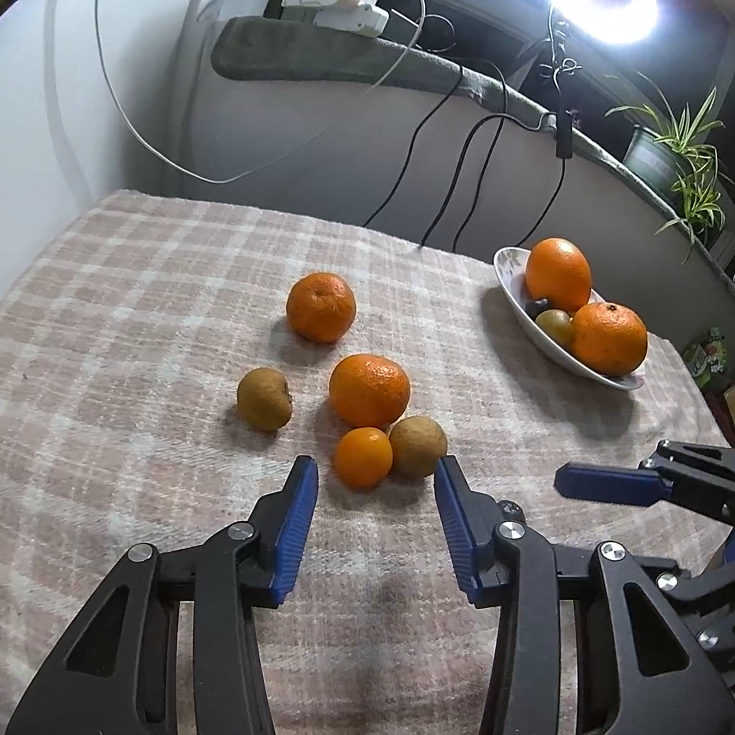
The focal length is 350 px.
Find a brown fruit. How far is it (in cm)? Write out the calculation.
Pixel: (418, 446)
Endpoints: (416, 415), (421, 478)
Size in the image = sqrt((421 - 416)**2 + (478 - 415)**2) = 63 px
Real size ~ 2.8 cm
Depth = focal length * real size / size in the image = 350 * 2.8 / 63 = 15.6 cm
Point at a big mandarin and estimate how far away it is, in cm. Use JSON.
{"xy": [369, 389], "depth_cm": 15.0}
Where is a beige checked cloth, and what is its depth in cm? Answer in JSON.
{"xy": [129, 338], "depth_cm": 15.1}
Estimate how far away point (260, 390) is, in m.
0.138
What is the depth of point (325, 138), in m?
0.340
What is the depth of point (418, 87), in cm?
29.2
